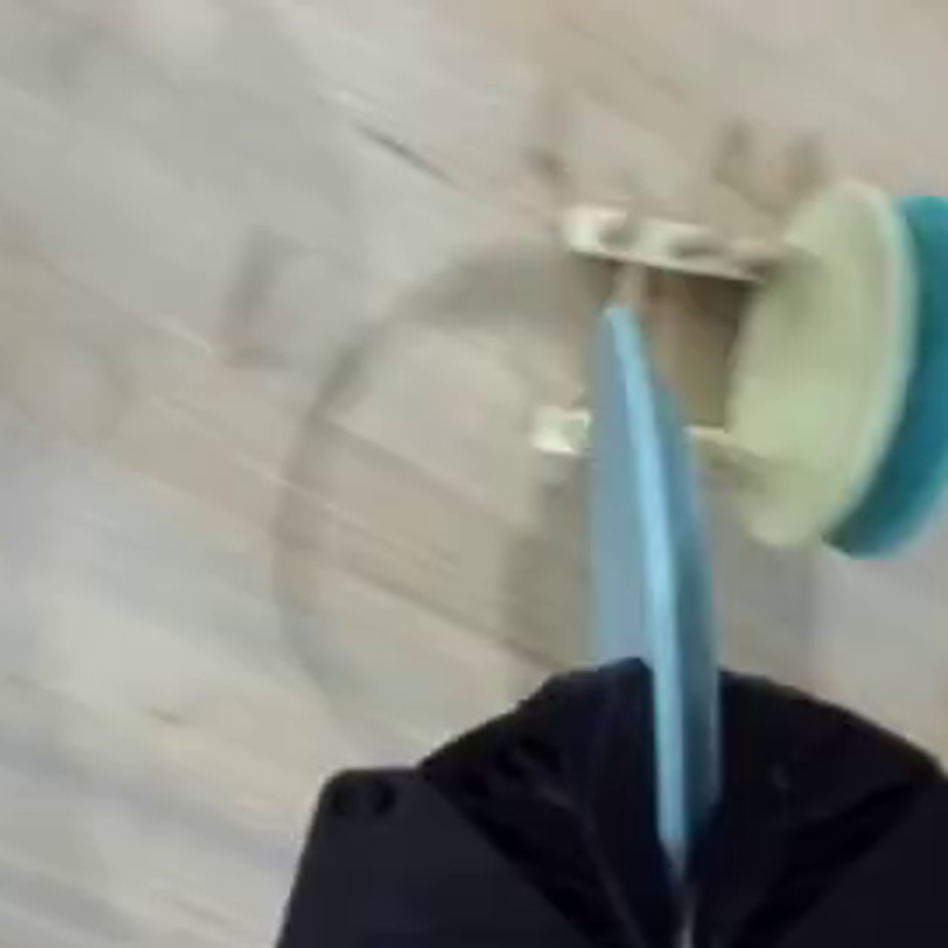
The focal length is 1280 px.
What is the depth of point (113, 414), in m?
0.426
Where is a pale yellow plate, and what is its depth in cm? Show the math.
Location: (820, 355)
Edge pixels: (791, 544), (851, 182)
Apparent size = √((851 − 791)² + (544 − 182)²) = 367 px
True size ≈ 10.9 cm
Depth = focal length × true size / apparent size = 1280 × 10.9 / 367 = 38.0 cm
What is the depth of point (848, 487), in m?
0.363
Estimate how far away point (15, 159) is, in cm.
40.4
